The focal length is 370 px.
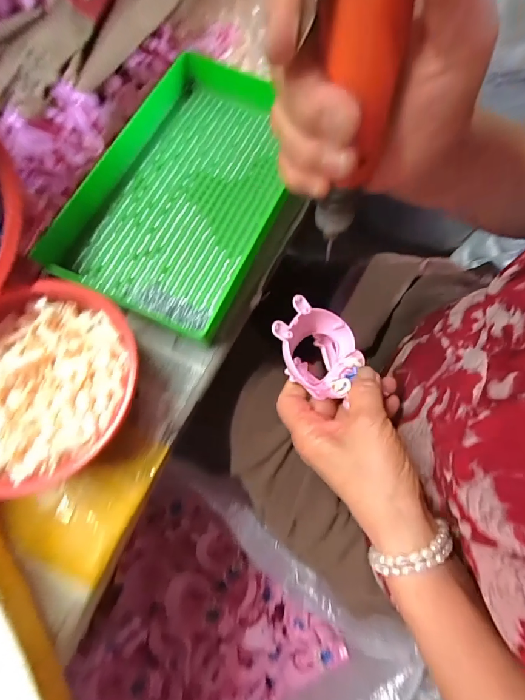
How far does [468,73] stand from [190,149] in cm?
25.3

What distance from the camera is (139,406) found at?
10.97 inches

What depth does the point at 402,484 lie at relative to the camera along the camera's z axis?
22.1 cm

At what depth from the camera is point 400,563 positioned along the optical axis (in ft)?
0.69

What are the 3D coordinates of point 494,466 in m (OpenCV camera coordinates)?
(0.120, 0.060, 0.190)

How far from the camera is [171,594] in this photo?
1.639 feet

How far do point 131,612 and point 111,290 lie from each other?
1.485ft

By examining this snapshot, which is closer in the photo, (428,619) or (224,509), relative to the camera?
(428,619)

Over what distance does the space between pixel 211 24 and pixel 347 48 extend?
297 millimetres

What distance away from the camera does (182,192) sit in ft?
1.06

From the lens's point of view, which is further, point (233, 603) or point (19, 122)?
point (233, 603)

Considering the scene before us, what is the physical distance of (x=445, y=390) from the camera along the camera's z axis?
0.28 metres

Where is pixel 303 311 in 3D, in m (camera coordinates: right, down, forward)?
(0.030, -0.028, 0.272)

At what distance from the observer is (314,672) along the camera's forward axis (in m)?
0.49

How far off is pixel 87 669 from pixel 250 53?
28.29 inches

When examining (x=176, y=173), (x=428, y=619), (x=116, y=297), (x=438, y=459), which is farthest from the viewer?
(x=176, y=173)

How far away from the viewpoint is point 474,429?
20.6cm

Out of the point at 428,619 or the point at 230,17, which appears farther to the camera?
the point at 230,17

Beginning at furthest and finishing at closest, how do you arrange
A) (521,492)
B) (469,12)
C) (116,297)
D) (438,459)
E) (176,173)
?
1. (176,173)
2. (116,297)
3. (438,459)
4. (521,492)
5. (469,12)

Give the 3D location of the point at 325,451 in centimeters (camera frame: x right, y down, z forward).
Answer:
(4.1, 6.7, 24.3)

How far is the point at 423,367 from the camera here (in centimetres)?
31.4

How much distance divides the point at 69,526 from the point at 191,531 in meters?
0.31

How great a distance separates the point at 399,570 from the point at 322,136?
9.09 inches
